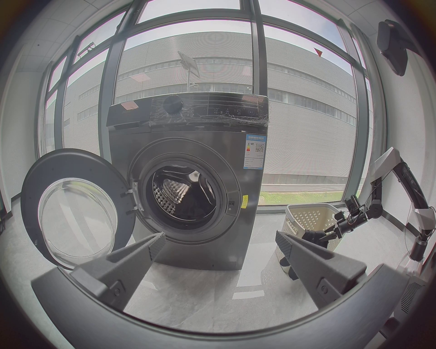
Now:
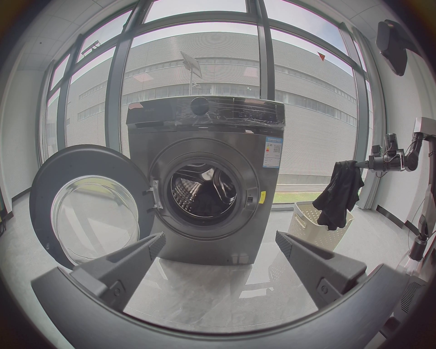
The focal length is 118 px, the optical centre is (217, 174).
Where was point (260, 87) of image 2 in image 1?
[253, 84]
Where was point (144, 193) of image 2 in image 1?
[123, 196]
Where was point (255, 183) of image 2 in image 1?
[236, 186]
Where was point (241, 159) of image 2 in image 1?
[218, 159]
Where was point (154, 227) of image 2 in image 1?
[135, 229]
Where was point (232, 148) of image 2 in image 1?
[208, 148]
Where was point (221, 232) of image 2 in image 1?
[203, 237]
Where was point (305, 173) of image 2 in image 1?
[301, 174]
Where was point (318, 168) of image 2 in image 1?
[317, 168]
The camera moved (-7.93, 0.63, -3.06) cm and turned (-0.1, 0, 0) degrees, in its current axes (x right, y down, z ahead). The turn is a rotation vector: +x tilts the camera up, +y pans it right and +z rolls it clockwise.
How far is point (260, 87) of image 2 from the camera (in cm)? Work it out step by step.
In image 1: (253, 84)
Lens distortion: too large to triangulate
Depth by eye ≈ 86.1 cm
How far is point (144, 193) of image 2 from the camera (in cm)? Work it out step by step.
In image 1: (123, 196)
Lens distortion: too large to triangulate
Depth by eye ≈ 39.3 cm
